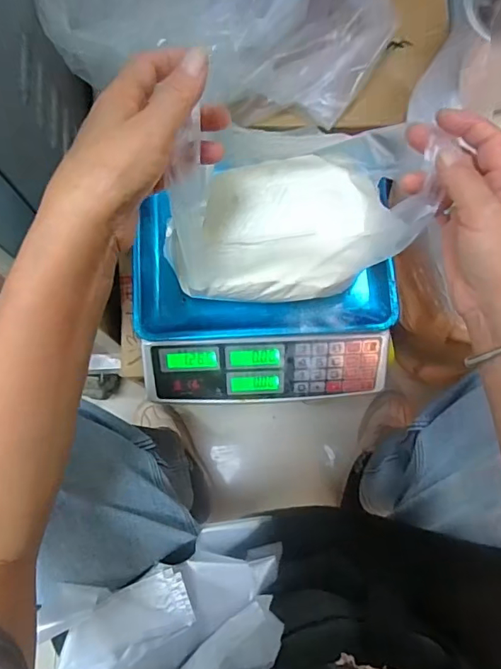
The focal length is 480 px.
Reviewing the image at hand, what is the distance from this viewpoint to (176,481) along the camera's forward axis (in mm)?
696

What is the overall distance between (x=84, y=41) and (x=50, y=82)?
4.9 centimetres

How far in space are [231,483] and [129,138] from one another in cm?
69.3

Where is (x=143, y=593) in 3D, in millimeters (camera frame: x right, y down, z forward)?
(-93, 226, 411)

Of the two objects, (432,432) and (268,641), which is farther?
(432,432)

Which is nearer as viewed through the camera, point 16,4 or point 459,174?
point 459,174

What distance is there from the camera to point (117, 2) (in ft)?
1.417

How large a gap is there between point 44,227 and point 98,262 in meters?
0.033

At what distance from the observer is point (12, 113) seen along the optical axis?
1.214 feet

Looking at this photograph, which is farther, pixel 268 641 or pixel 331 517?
pixel 331 517

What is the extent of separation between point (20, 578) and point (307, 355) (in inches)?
13.91

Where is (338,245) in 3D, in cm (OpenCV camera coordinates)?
(7.2, -7.2, 40.1)

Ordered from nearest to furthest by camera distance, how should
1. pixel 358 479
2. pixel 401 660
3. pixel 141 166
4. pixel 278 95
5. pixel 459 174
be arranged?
pixel 141 166, pixel 459 174, pixel 401 660, pixel 278 95, pixel 358 479

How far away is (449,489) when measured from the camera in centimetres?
47.4

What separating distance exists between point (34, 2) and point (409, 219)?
0.357 meters

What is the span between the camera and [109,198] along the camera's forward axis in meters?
0.252

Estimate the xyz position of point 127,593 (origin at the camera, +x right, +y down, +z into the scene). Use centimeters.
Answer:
(-10.7, 22.6, 41.1)

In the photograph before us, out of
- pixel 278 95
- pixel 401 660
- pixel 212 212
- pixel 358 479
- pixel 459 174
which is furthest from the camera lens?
pixel 358 479

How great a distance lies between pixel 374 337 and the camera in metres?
0.532

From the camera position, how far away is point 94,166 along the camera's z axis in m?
0.253

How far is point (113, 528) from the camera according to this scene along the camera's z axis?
0.438 m

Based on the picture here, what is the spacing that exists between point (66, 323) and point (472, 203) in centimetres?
25.0

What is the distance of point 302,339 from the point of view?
53.4 cm
